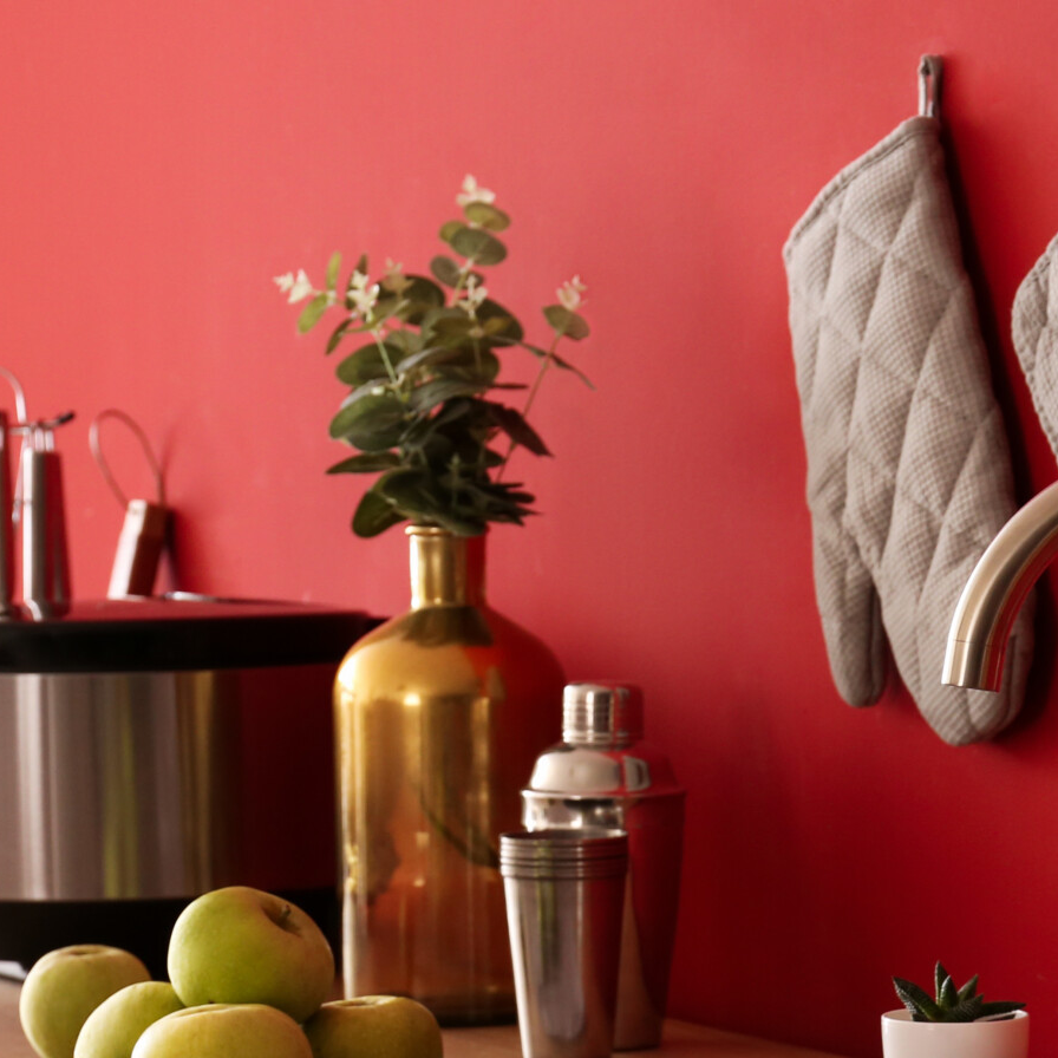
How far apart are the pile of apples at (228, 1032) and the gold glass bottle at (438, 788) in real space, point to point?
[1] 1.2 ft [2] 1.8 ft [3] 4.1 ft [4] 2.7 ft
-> 1
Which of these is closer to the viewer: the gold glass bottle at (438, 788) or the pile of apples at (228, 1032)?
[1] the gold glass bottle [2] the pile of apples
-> 2
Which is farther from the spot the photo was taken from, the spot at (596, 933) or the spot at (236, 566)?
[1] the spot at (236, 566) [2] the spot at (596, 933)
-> 1
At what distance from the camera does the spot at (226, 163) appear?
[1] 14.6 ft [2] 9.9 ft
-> 2
